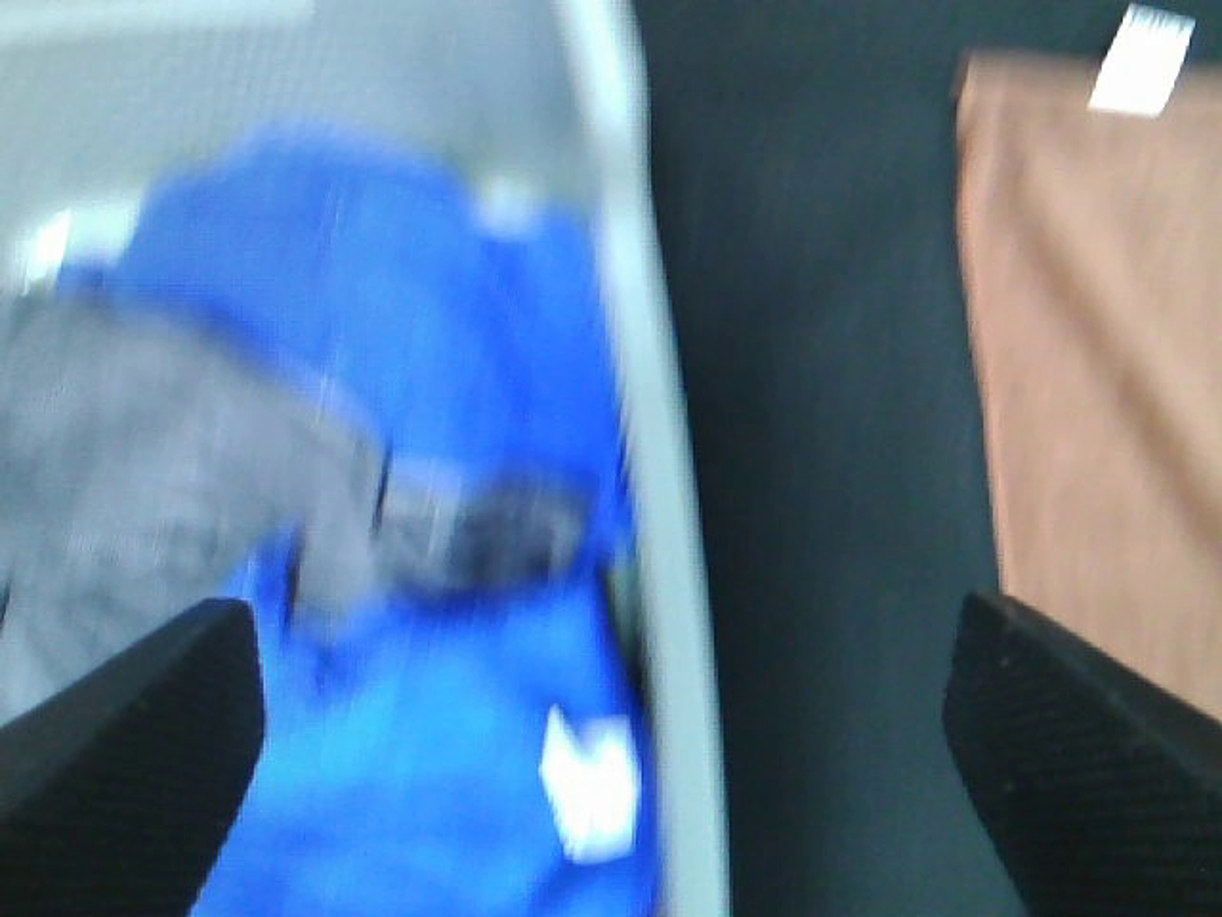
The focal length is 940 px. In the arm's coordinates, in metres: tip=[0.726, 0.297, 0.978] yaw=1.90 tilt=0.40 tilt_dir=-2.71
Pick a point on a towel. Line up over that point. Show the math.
Towel: pixel (1108, 383)
Where the gripper would land: (619, 538)
Gap right in the picture ~ 0.188 m
Gap up in the picture ~ 0.056 m
Picture right, in the arm's axes = (cos(yaw), sin(yaw)) = (cos(1.90), sin(1.90)) = (-0.323, 0.946)
Picture up, in the arm's axes = (-sin(yaw), cos(yaw)) = (-0.946, -0.323)
Move = gap right * picture right + gap up * picture up = 0.188 * (-0.323, 0.946) + 0.056 * (-0.946, -0.323) = (-0.114, 0.160) m
Target = tip + move = (0.726, 0.297) + (-0.114, 0.160) = (0.612, 0.457) m
Distance to move = sqrt((-0.114)**2 + 0.160**2) = 0.196 m
Lined up to begin with (within 0.02 m)? 0.196 >= 0.02, so no
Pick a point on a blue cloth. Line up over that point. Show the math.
Blue cloth: pixel (382, 325)
Where the gripper would land: (619, 538)
Gap right in the picture ~ -0.075 m
Gap up in the picture ~ 0.066 m
Picture right, in the arm's axes = (cos(yaw), sin(yaw)) = (cos(1.90), sin(1.90)) = (-0.323, 0.946)
Picture up, in the arm's axes = (-sin(yaw), cos(yaw)) = (-0.946, -0.323)
Move = gap right * picture right + gap up * picture up = -0.075 * (-0.323, 0.946) + 0.066 * (-0.946, -0.323) = (-0.038, -0.092) m
Target = tip + move = (0.726, 0.297) + (-0.038, -0.092) = (0.688, 0.205) m
Distance to move = sqrt((-0.038)**2 + (-0.092)**2) = 0.100 m
Lined up to begin with (within 0.02 m)? 0.100 >= 0.02, so no
